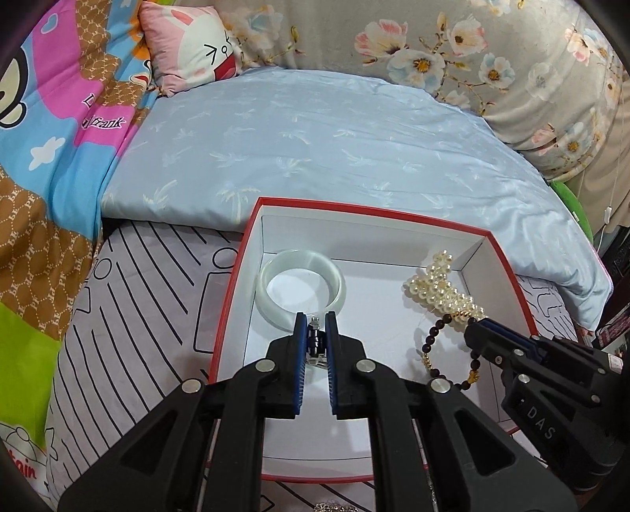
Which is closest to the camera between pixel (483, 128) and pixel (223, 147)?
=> pixel (223, 147)
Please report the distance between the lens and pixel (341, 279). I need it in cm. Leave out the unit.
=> 19
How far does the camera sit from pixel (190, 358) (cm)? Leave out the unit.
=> 15
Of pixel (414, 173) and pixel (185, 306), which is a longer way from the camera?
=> pixel (414, 173)
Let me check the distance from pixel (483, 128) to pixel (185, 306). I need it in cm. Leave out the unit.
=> 110
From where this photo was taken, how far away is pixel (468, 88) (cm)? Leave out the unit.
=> 64
